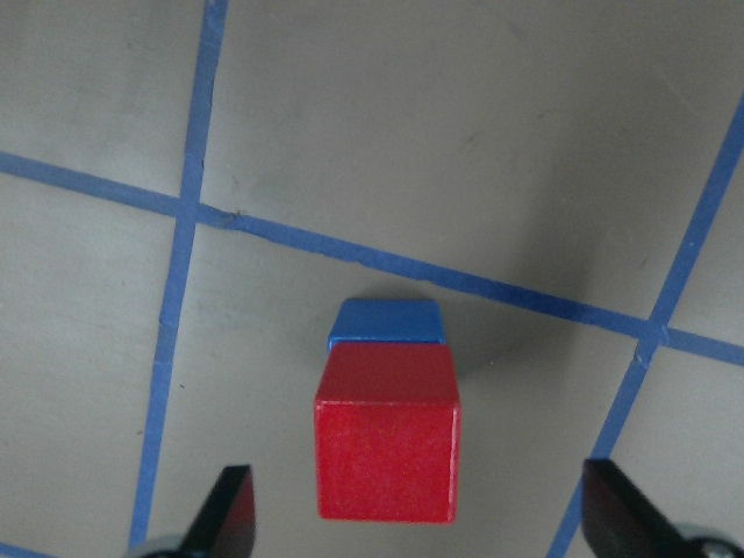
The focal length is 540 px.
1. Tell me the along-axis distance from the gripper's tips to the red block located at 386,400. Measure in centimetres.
2.4 cm
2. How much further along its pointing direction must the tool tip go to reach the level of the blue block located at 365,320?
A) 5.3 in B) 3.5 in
B)
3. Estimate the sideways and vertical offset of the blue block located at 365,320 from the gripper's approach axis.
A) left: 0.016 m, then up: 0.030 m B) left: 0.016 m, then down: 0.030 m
A)
